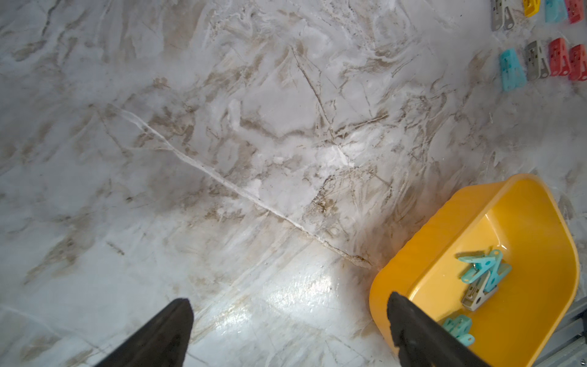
Input: Between point [514, 146] and point [101, 162], what's closest to the camera?
Output: Point [101, 162] sits closer.
Input: How far off is point [406, 342] from whoever took this picture?
Output: About 8.1 centimetres from the camera.
Input: If you measured straight from point [419, 156] to point [101, 162] with a ruler, what would you get?
Output: 34.6 centimetres or so.
Input: Find the distance between point [222, 79] and the camera.
Output: The camera is 20.8 centimetres from point [222, 79].
Input: Which is the more faraway one, point [419, 156] or point [500, 193]?
Output: Looks like point [419, 156].
Input: Tell me how far into the scene point [247, 159] sits, measured from the camera.
Output: Its depth is about 21.3 centimetres.
Input: In the actual world, point [222, 79] is how far from point [406, 342]?
Output: Somewhere around 23.5 centimetres.
Input: Could you tell me how far apart point [500, 193] and point [514, 146] really are?
Output: approx 16.0 centimetres
